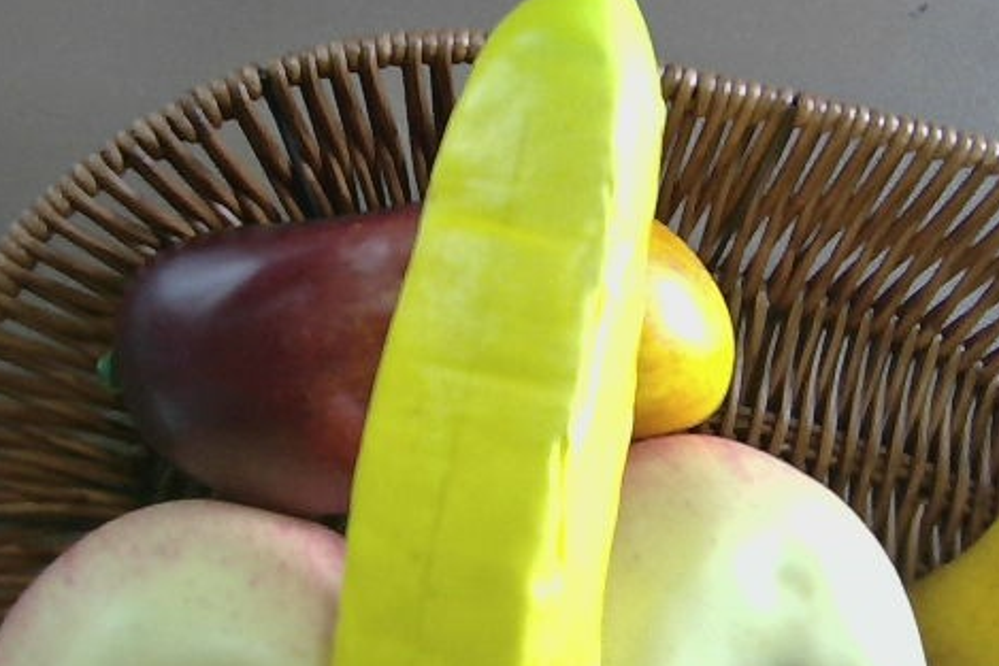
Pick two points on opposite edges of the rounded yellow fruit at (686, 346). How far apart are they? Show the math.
True size ≈ 3.5 cm
Opposite edges: (681, 429), (692, 251)
Size in pixels = sqrt((692 - 681)^2 + (429 - 251)^2) = 178 px
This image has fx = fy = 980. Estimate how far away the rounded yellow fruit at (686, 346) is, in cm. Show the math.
Distance = focal length * true size / size in pixels = 980 * 3.5 / 178 = 19.3 cm
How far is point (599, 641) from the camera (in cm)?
15.3
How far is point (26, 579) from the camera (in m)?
0.207
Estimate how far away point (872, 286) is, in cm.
22.8
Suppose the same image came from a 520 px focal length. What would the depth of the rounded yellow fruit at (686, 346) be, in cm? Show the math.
Distance = focal length * true size / size in pixels = 520 * 3.5 / 178 = 10.2 cm
